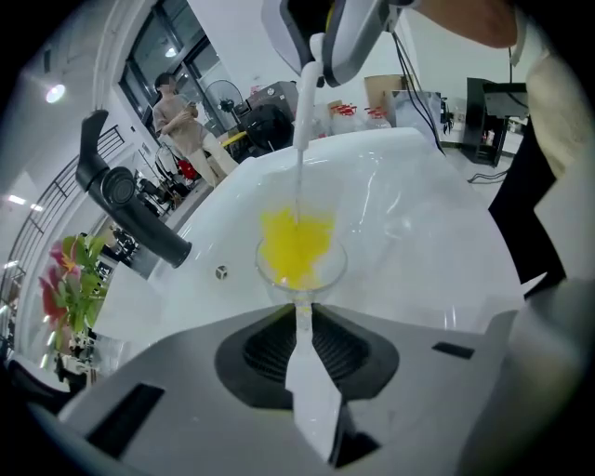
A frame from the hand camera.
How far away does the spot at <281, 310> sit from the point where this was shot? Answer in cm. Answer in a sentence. It's 9.8 cm away.
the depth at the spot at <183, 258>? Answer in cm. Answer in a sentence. I'd say 15.9 cm.
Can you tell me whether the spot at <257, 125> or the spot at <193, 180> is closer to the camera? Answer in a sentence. The spot at <257, 125> is closest.
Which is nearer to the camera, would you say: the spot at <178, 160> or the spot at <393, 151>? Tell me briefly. Closer: the spot at <393, 151>
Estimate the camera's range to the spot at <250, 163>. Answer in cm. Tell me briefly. About 31.8 cm from the camera.
